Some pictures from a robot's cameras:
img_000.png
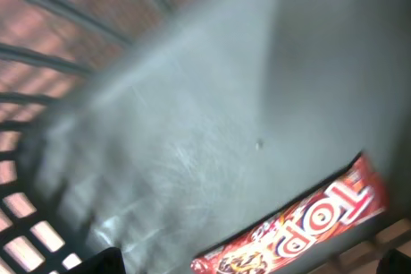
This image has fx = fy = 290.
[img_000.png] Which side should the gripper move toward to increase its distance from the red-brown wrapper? left
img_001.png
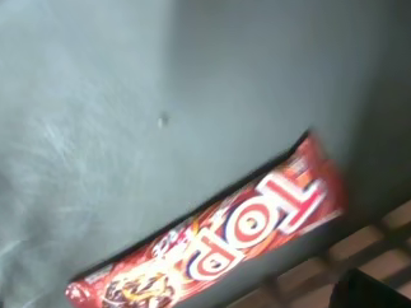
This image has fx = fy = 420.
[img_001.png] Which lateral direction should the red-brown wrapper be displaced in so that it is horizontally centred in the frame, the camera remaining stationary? left
